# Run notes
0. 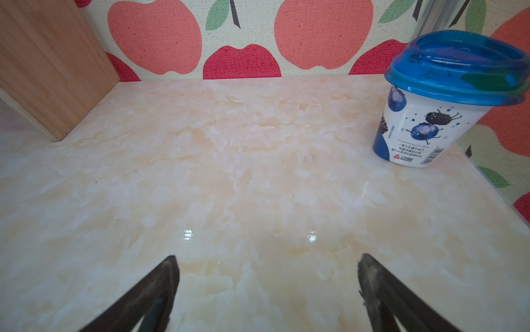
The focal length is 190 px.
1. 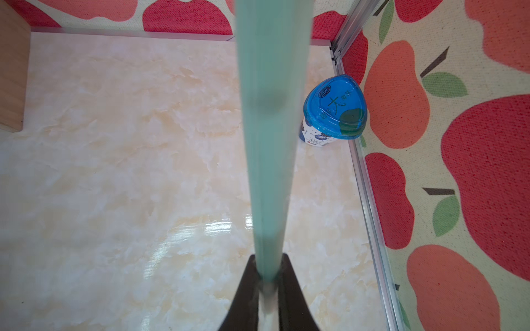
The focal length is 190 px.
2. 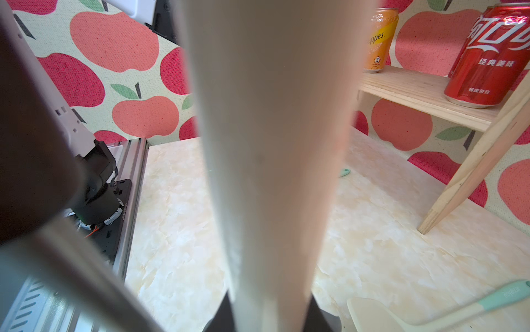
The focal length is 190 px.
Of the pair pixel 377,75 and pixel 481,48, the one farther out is pixel 377,75.
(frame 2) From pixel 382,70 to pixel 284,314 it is 55.6 centimeters.
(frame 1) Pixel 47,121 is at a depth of 30.5 centimeters.
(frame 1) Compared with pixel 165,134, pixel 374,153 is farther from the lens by 7.3 centimeters.
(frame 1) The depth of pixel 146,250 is 28.3 centimeters.
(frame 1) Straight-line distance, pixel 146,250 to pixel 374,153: 46.0 centimeters.
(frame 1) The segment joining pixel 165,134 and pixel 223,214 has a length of 16.8 centimeters.
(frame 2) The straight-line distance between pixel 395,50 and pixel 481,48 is 35.5 centimeters.
